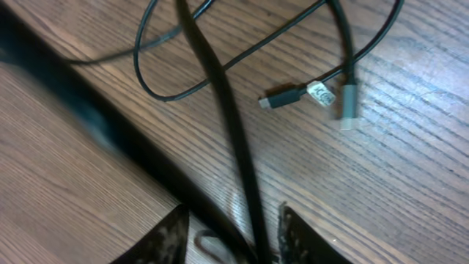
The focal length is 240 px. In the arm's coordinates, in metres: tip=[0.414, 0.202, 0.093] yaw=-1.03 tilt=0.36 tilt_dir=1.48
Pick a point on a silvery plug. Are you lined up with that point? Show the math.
Silvery plug: pixel (349, 108)
Going straight down, the gripper lands at: (270, 146)
Error right in the image ≈ 0.052 m
Error up in the image ≈ 0.033 m
Image right, in the arm's axes = (cos(yaw), sin(yaw)) = (cos(-1.03), sin(-1.03)) = (0.515, -0.857)
Image up, in the arm's axes = (-sin(yaw), cos(yaw)) = (0.857, 0.515)
Move = error right × image right + error up × image up = 0.052 × (0.515, -0.857) + 0.033 × (0.857, 0.515) = (0.055, -0.028) m
New position = tip + move = (0.414, 0.202) + (0.055, -0.028) = (0.469, 0.174) m
Distance to move = √(0.055² + (-0.028)²) = 0.062 m
Lined up (within 0.02 m)? 0.062 ≥ 0.02, so no
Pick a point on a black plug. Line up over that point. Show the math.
Black plug: pixel (284, 98)
Going straight down, the gripper lands at: (270, 146)
Error right in the image ≈ 0.008 m
Error up in the image ≈ 0.038 m
Image right, in the arm's axes = (cos(yaw), sin(yaw)) = (cos(-1.03), sin(-1.03)) = (0.515, -0.857)
Image up, in the arm's axes = (-sin(yaw), cos(yaw)) = (0.857, 0.515)
Move = error right × image right + error up × image up = 0.008 × (0.515, -0.857) + 0.038 × (0.857, 0.515) = (0.037, 0.013) m
New position = tip + move = (0.414, 0.202) + (0.037, 0.013) = (0.451, 0.215) m
Distance to move = √(0.037² + 0.013²) = 0.039 m
Lined up already (within 0.02 m)? 0.039 ≥ 0.02, so no
